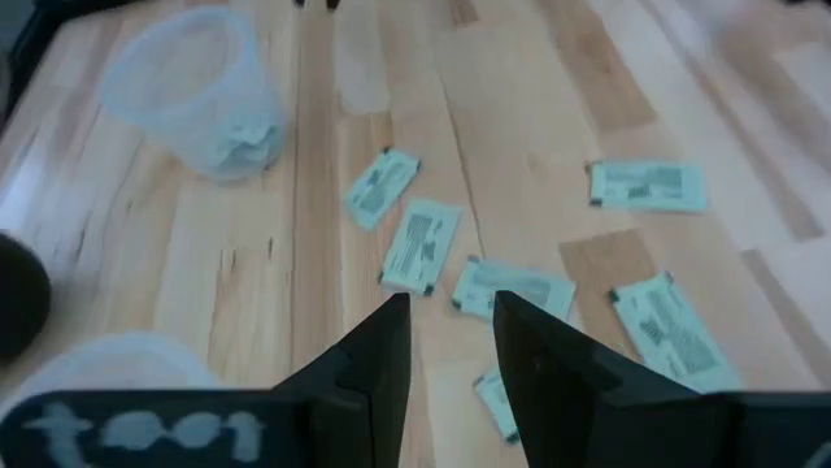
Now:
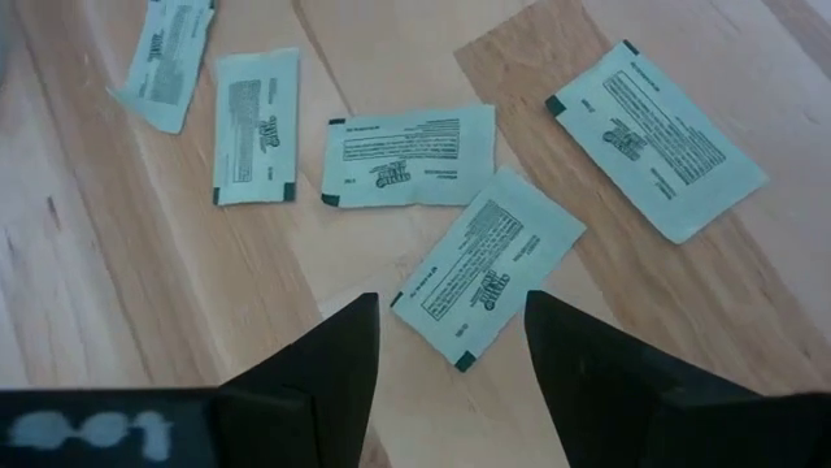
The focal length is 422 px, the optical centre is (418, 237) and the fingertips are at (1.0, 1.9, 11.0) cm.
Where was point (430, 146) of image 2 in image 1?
[528, 293]
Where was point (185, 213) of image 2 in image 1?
[355, 281]
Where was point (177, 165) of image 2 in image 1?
[361, 250]
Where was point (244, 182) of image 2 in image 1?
[402, 275]
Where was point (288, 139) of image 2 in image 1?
[439, 259]
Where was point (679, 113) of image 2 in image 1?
[691, 327]
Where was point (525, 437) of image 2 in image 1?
out of view
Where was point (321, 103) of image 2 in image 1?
[466, 244]
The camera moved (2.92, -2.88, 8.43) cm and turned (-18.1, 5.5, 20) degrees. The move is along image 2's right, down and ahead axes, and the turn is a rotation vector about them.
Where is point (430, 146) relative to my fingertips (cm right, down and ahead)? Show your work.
Match in image 1: (528, 293)
Lens distortion: small
With the camera's turn undone = (528, 293) rotated by (18.1, -5.5, -20) degrees = (477, 127)
Shift in x = 477 - 430 = 47 px
Pixels from centre = 477 - 418 = 59 px
Depth = (focal length * move right - pixels from centre * move ahead) / shift = (422 * 2.92 - 59 * 8.43) / 47 = (1232.24 - 497.37) / 47 = 734.87 / 47 = 15.6 cm
Right of the camera = (x - centre x) * depth / focal length = (430 - 418) * 15.6 / 422 = 0.4 cm
Down from the camera = (y - centre y) * depth / focal length = (146 - 237) * 15.6 / 422 = -3.4 cm
From the fingertips = (right, down, depth) - fingertips = (0.4, -3.4, 15.6) - (1.0, 1.9, 11.0) = (-0.6, -5.3, 4.6) cm
Between the fingers? no
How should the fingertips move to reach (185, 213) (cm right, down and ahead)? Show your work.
Match in image 1: (355, 281)
Lens distortion: small
With the camera's turn undone = (355, 281) rotated by (18.1, -5.5, -20) degrees = (309, 175)
Shift in x = 309 - 185 = 124 px
Pixels from centre = 309 - 418 = -109 px
Depth = (focal length * move right - pixels from centre * move ahead) / shift = (422 * 2.92 - (-109) * 8.43) / 124 = (1232.24 - (-918.87)) / 124 = 2151.11 / 124 = 17.3 cm
Right of the camera = (x - centre x) * depth / focal length = (185 - 418) * 17.3 / 422 = -9.6 cm
Down from the camera = (y - centre y) * depth / focal length = (213 - 237) * 17.3 / 422 = -1.0 cm
From the fingertips = (right, down, depth) - fingertips = (-9.6, -1.0, 17.3) - (1.0, 1.9, 11.0) = (-10.6, -2.9, 6.3) cm
Between the fingers? no
